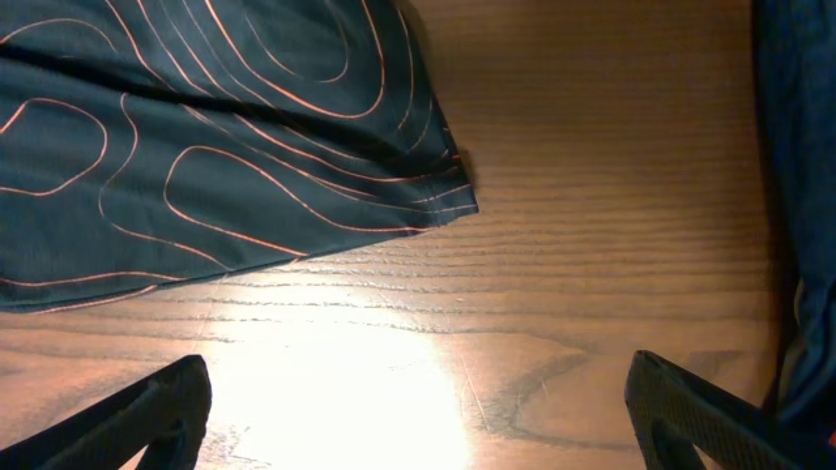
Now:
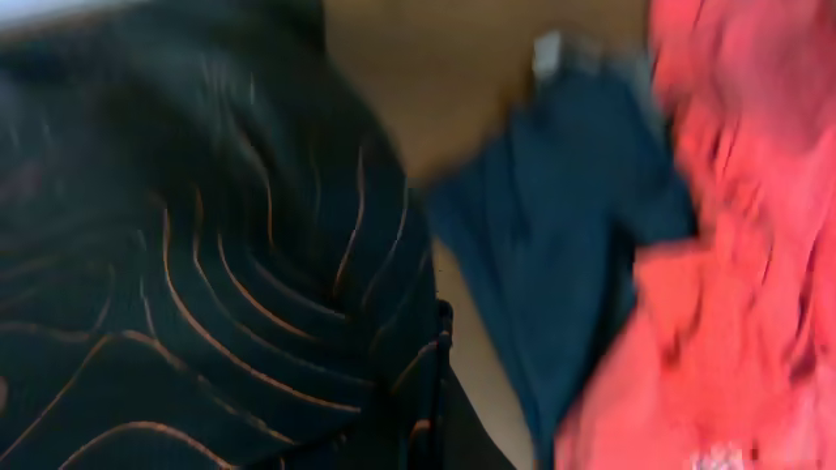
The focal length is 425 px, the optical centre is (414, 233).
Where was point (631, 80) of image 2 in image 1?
out of view
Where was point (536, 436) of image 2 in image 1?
[810, 346]
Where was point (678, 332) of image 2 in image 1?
out of view
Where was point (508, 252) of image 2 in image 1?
out of view
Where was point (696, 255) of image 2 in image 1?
out of view
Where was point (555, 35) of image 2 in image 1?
out of view
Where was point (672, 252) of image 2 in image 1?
out of view
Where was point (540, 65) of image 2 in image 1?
out of view
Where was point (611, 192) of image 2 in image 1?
out of view
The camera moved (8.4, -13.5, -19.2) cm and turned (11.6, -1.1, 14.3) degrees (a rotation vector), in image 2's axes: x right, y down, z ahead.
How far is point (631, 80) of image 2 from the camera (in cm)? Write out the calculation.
Same point in image 1: out of view, so can't triangulate
Depth by eye ~ 38.2 cm
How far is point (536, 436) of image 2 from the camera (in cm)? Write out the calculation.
Same point in image 1: (810, 346)
Lens distortion: small
Without the rotation = (810, 346) rotated by (-11.6, 1.1, -14.3) degrees = (875, 333)
Disparity in x = 875 - 536 = 339 px
Pixels from centre = 875 - 414 = 461 px
Depth = (focal length * move right - pixels from centre * move ahead) / disparity = (425 * 8.4 - 461 * (-19.2)) / 339 = (3570 - (-8851.2)) / 339 = 12421.2 / 339 = 36.6 cm
